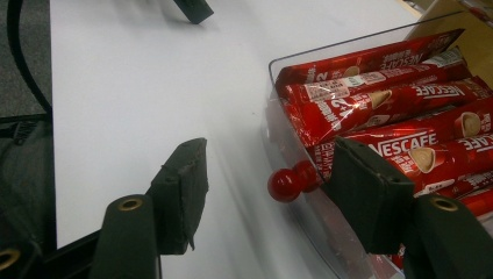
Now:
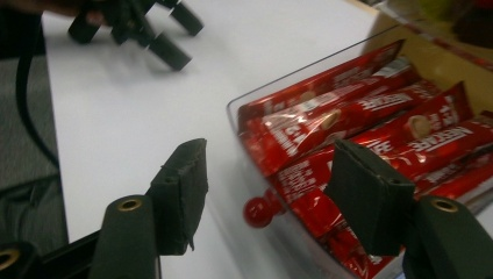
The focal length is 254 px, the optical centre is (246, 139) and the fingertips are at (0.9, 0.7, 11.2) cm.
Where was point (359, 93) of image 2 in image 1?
[407, 78]
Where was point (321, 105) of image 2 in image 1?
[367, 83]
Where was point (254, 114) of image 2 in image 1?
[294, 79]
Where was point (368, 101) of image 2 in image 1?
[420, 88]
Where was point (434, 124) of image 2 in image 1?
[484, 125]
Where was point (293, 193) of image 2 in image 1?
[326, 171]
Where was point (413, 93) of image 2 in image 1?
[466, 89]
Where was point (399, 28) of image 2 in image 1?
[461, 14]
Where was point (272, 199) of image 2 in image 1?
[304, 173]
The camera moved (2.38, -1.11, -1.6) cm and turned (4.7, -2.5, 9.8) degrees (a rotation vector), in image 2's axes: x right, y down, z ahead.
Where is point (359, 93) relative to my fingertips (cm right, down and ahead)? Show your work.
Same point in image 1: (407, 78)
Lens distortion: small
Without the rotation = (407, 78) rotated by (-4.7, 2.5, -9.8) degrees = (408, 71)
Disparity in x = 408 - 359 = 49 px
Pixels from centre = 408 - 246 = 162 px
Depth = (focal length * move right - pixels from centre * move ahead) / disparity = (254 * 2.38 - 162 * (-1.6)) / 49 = (604.52 - (-259.2)) / 49 = 863.72 / 49 = 17.6 cm
Right of the camera = (x - centre x) * depth / focal length = (359 - 246) * 17.6 / 254 = 7.8 cm
Down from the camera = (y - centre y) * depth / focal length = (93 - 139) * 17.6 / 254 = -3.2 cm
From the fingertips = (right, down, depth) - fingertips = (7.8, -3.2, 17.6) - (0.9, 0.7, 11.2) = (6.9, -3.9, 6.4) cm
Between the fingers? no
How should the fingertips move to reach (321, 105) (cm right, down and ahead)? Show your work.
Same point in image 1: (367, 83)
Lens distortion: small
Without the rotation = (367, 83) rotated by (-4.7, 2.5, -9.8) degrees = (369, 83)
Disparity in x = 369 - 321 = 48 px
Pixels from centre = 369 - 246 = 123 px
Depth = (focal length * move right - pixels from centre * move ahead) / disparity = (254 * 2.38 - 123 * (-1.6)) / 48 = (604.52 - (-196.8)) / 48 = 801.32 / 48 = 16.7 cm
Right of the camera = (x - centre x) * depth / focal length = (321 - 246) * 16.7 / 254 = 4.9 cm
Down from the camera = (y - centre y) * depth / focal length = (105 - 139) * 16.7 / 254 = -2.2 cm
From the fingertips = (right, down, depth) - fingertips = (4.9, -2.2, 16.7) - (0.9, 0.7, 11.2) = (4.0, -2.9, 5.5) cm
Between the fingers? no
